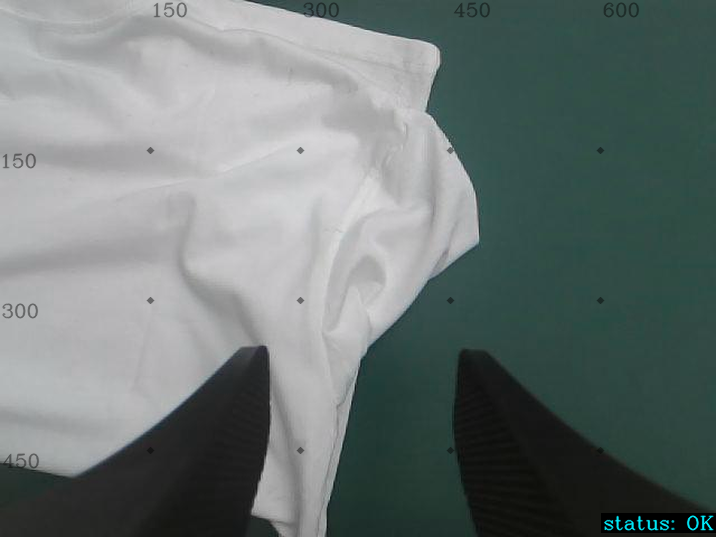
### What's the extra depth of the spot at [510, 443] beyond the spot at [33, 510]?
Approx. 2.3 cm

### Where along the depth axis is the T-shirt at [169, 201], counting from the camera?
Approx. 36.1 cm

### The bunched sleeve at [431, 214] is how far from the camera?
Approx. 35.9 cm

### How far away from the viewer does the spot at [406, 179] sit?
Approx. 36.4 cm

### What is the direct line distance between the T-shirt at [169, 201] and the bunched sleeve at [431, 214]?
Approx. 17.1 cm

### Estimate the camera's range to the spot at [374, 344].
Approx. 35.1 cm

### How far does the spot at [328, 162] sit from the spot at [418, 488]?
Approx. 21.2 cm

